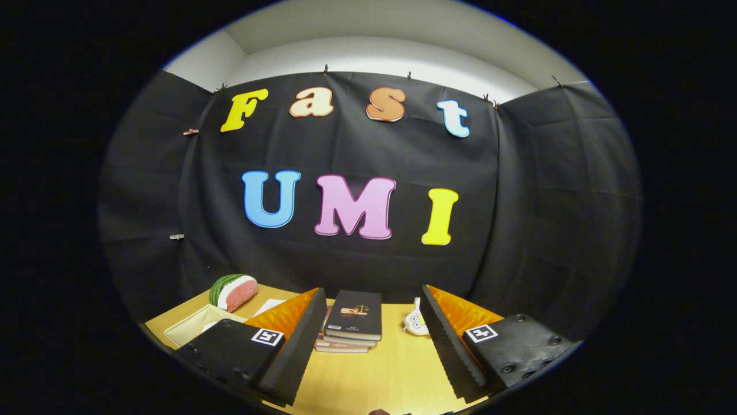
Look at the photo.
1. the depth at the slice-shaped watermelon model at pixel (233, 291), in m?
0.493 m
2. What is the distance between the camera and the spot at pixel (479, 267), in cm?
87.6 cm
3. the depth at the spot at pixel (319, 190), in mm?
806 mm
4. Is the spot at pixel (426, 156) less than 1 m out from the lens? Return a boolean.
true
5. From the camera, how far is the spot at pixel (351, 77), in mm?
740 mm
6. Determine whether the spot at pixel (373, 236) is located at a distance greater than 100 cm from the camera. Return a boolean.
false
